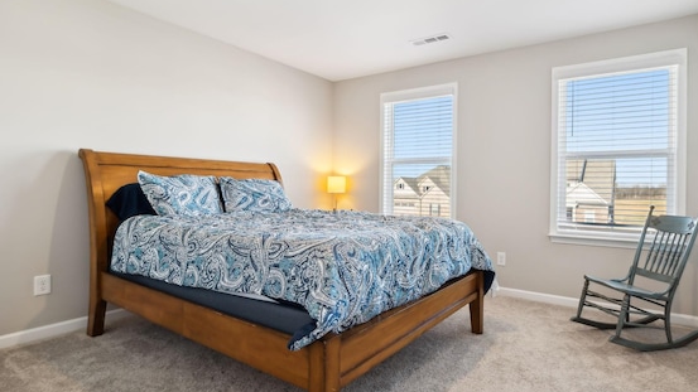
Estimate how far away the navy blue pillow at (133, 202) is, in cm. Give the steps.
Endpoints: (133, 182), (152, 215)
Actual size ≈ 26.4 cm
Size in the image = √((152 - 133)² + (215 - 182)²) = 38 px
Focal length ≈ 380 px
Distance from the camera = focal length · actual size / size in the image = 380 · 26.4 / 38 = 264.0 cm
